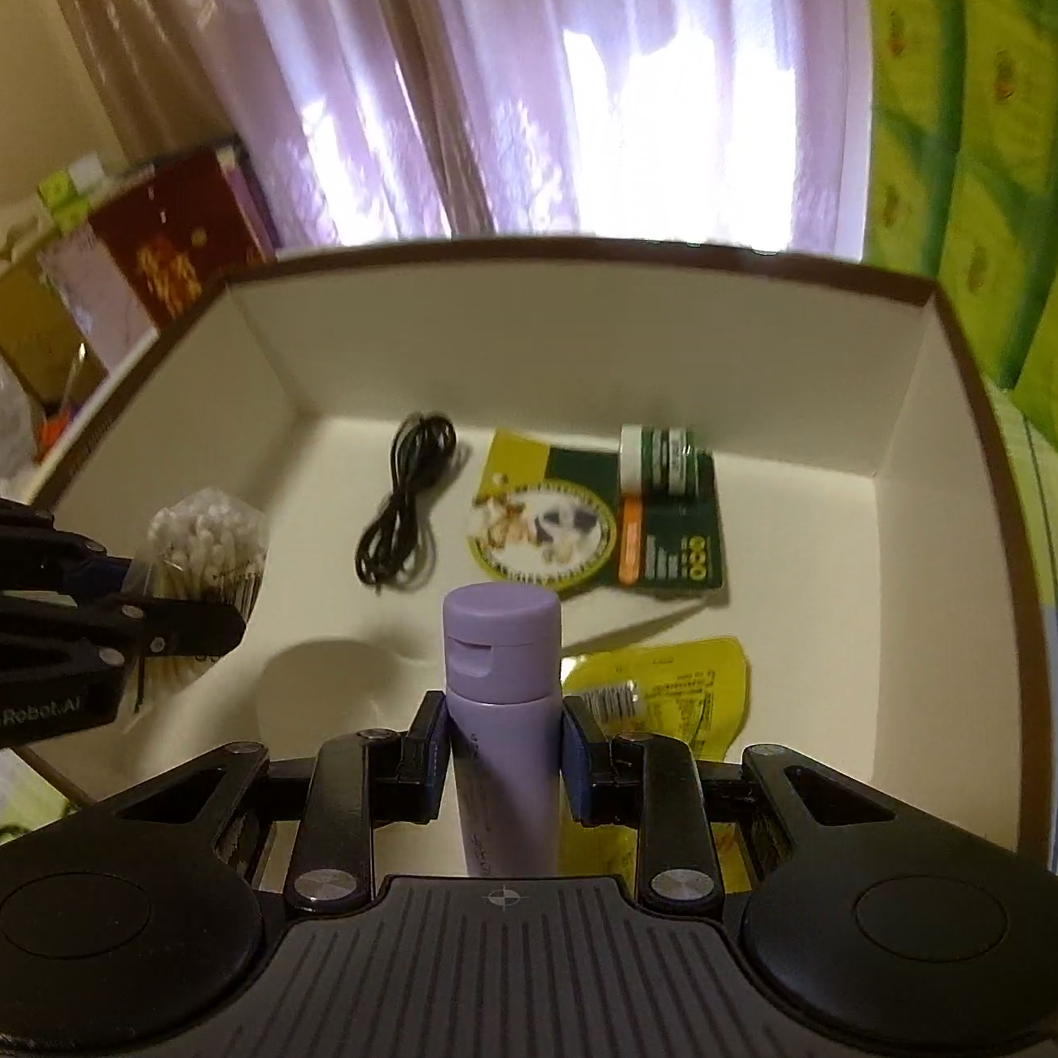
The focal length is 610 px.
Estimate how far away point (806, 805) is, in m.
0.07
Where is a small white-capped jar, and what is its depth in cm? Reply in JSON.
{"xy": [656, 461], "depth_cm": 25.4}
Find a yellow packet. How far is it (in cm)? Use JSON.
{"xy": [659, 691], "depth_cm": 21.6}
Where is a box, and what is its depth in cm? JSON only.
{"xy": [585, 357], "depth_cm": 25.6}
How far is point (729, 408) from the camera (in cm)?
25.3
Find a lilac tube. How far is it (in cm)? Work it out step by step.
Pixel: (501, 684)
Endpoints: (451, 731), (560, 728)
Apparent size = √((560 − 451)² + (731 − 728)²) = 109 px
True size ≈ 2.1 cm
Distance = focal length × true size / apparent size = 610 × 2.1 / 109 = 11.8 cm
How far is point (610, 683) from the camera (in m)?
0.22
